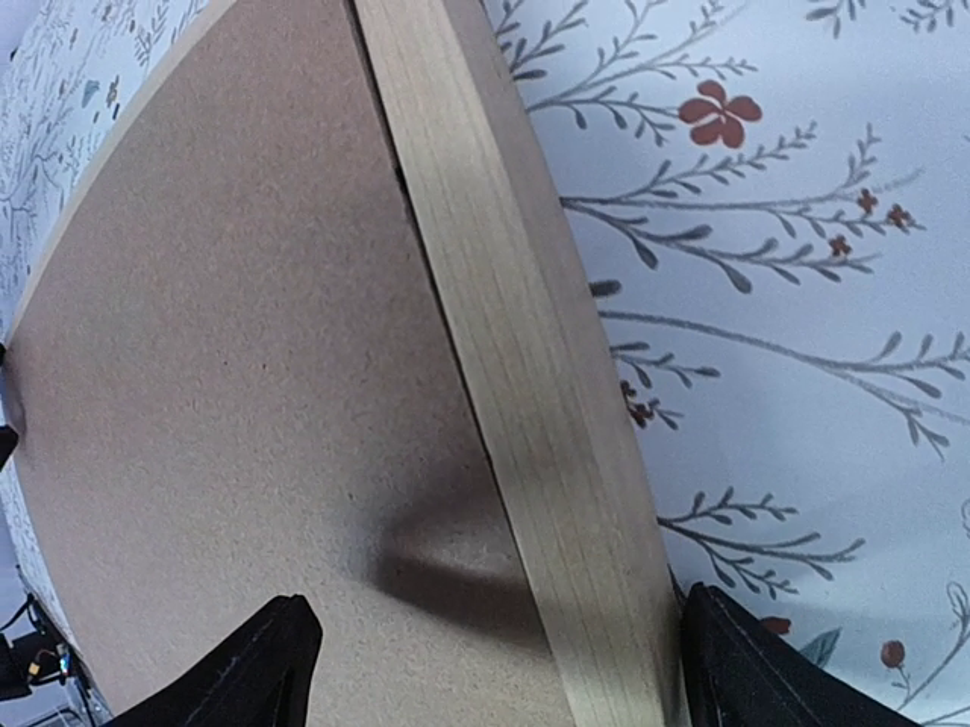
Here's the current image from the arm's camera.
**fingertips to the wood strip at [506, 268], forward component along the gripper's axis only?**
~0.028 metres

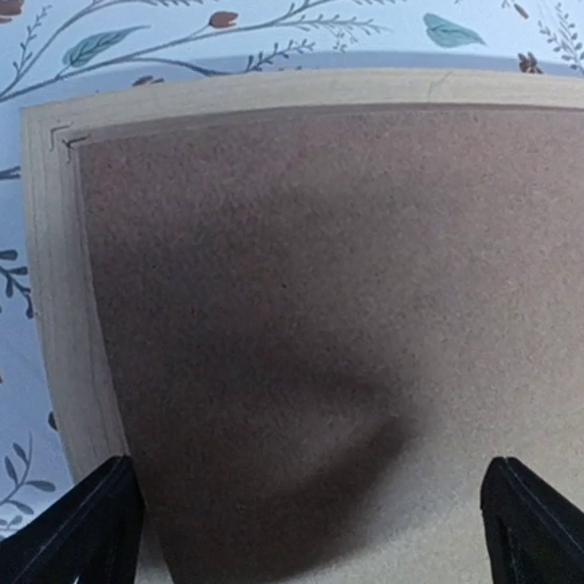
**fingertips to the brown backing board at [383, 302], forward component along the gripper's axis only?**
~0.054 metres

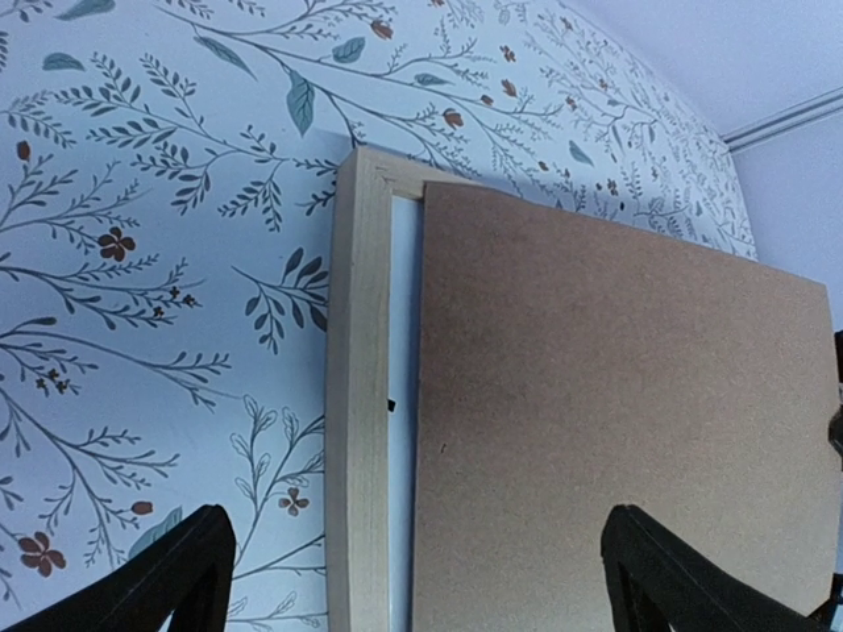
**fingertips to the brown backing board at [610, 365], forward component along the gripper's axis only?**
~0.118 metres

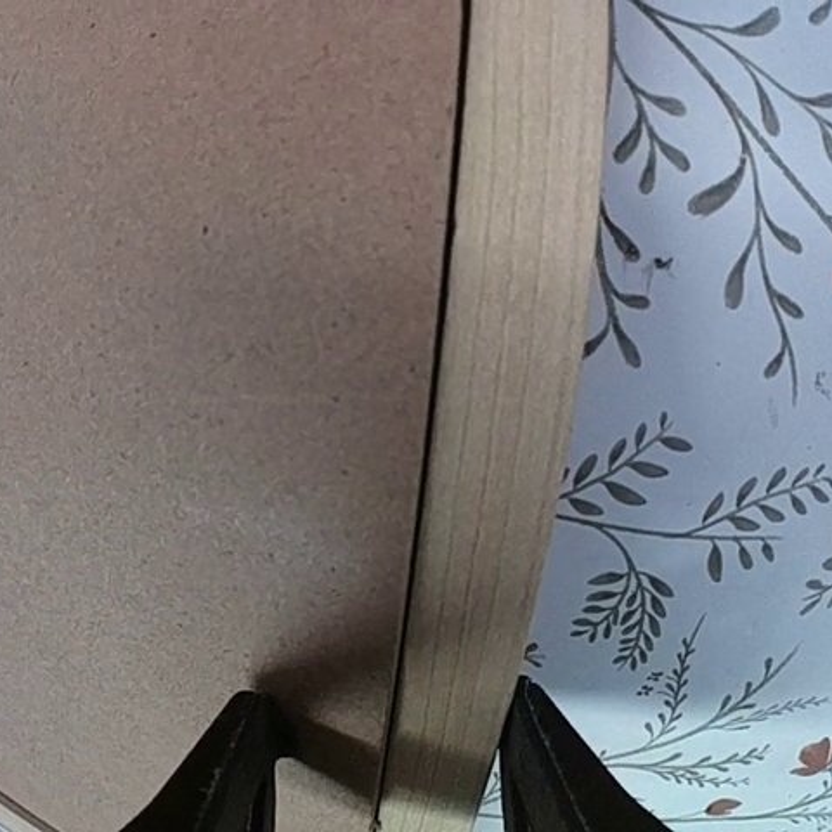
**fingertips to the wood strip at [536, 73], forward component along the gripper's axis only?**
~0.021 metres

